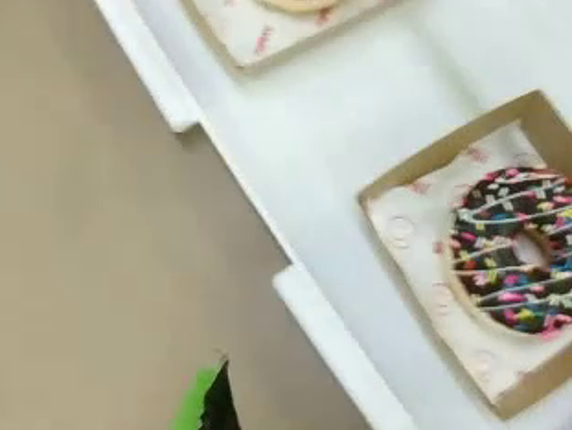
**Question:** How far off is the spot at 506,19 from whoever took this picture in millimetres? Just the number.
**Answer:** 406

**Question:** How far does the spot at 549,381 lie from the point of view of this shot in millimetres? Just the number.
**Answer:** 329

**Question:** What's the straight distance from the spot at 144,384 over to the spot at 422,283 in millimetres? Just the number.
**Answer:** 165

**Question:** For this image, is the spot at 144,384 less than 200 millimeters away from the camera? Write 1 for yes and 0 for no.
**Answer:** 0

**Question:** please estimate depth for the spot at 70,39
Report lengths in millimetres. Just the number.
**Answer:** 411

